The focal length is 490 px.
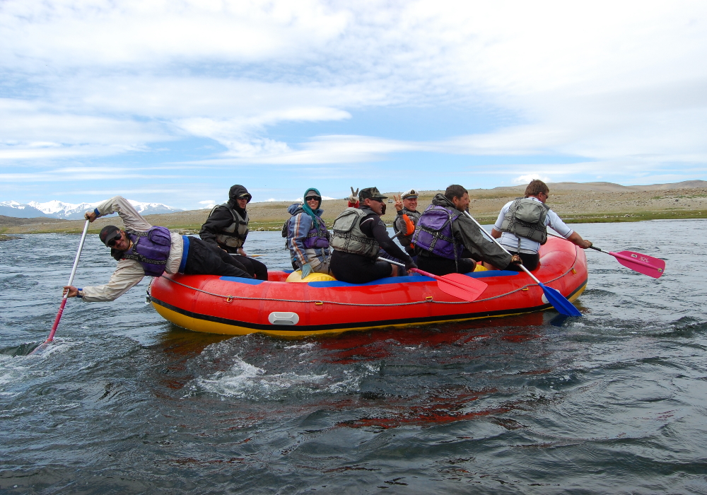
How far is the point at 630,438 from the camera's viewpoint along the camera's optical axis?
12.3 ft

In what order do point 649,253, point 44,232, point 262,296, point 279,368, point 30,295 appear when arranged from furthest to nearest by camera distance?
point 44,232
point 649,253
point 30,295
point 262,296
point 279,368

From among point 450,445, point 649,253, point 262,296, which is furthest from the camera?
point 649,253

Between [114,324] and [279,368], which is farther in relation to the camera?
[114,324]

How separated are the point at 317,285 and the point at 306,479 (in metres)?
3.62

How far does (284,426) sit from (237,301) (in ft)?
9.14

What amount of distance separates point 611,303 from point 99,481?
26.0ft

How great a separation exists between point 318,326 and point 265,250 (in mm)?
14291

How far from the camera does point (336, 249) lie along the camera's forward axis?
6875 millimetres

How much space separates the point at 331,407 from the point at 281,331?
232 centimetres

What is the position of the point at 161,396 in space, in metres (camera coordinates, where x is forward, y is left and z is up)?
(4.80, 1.86, -1.44)

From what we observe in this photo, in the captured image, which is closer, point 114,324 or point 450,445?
point 450,445

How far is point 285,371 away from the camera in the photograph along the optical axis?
535 centimetres

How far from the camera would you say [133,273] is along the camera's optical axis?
6.34 meters

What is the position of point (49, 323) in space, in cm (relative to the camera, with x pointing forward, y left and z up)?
(788, 483, -121)

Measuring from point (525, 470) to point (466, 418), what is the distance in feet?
2.62

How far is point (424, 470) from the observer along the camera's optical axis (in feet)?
11.2

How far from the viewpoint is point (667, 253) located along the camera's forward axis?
14273 mm

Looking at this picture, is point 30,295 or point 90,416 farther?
point 30,295

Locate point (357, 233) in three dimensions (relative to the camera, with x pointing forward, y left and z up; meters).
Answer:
(6.66, -0.05, 0.20)

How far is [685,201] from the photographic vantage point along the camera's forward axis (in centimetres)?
3659

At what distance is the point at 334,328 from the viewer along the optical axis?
6.66m

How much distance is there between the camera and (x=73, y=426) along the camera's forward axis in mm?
4195
